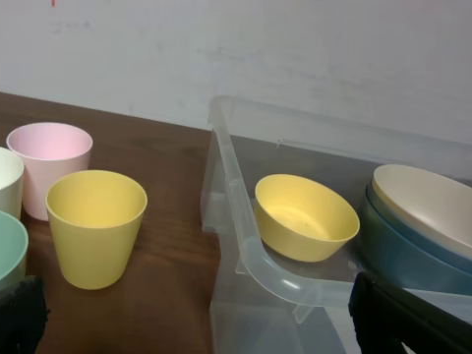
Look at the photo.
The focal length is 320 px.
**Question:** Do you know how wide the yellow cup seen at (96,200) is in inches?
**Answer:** 2.8

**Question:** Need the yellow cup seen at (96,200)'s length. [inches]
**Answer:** 3.9

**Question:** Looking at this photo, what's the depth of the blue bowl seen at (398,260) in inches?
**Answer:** 12.6

